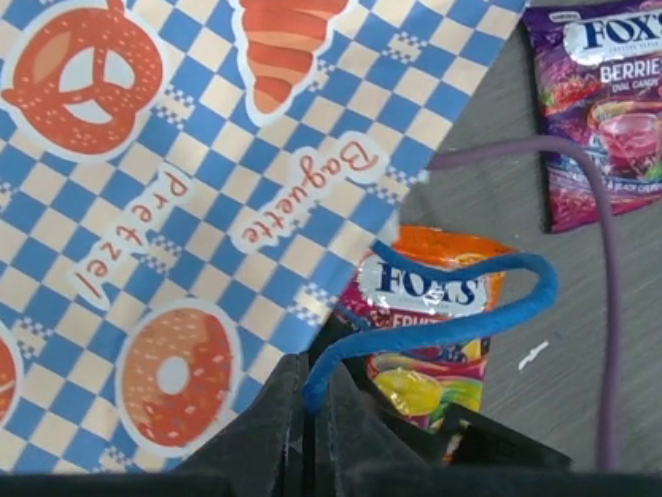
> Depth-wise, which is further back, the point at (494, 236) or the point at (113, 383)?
The point at (494, 236)
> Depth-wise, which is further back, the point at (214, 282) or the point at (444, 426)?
The point at (444, 426)
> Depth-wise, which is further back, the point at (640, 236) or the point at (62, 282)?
The point at (640, 236)
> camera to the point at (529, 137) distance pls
46.1 centimeters
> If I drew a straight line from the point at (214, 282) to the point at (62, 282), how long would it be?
5.1 centimeters
